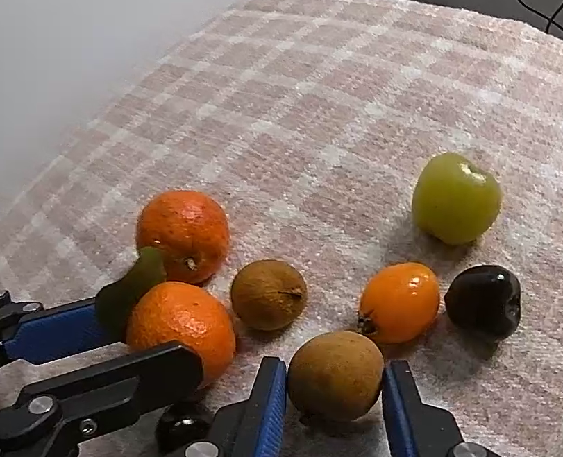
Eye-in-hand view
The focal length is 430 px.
Which is at less depth: point (107,363) or point (222,87)? Point (107,363)
Estimate the real-world distance between point (298,301) and point (107,363). Around 0.068 meters
Nearer to camera: point (546,134), or point (369,419)? Point (369,419)
Give me the direct distance from point (369,419) to point (357,255). Around 0.065 meters
What's the depth of point (357,255) in this frame? Around 0.165 meters
What's the camera depth reading for point (517,428)? Around 0.108 meters
what depth is point (298,301) at Around 0.147 meters
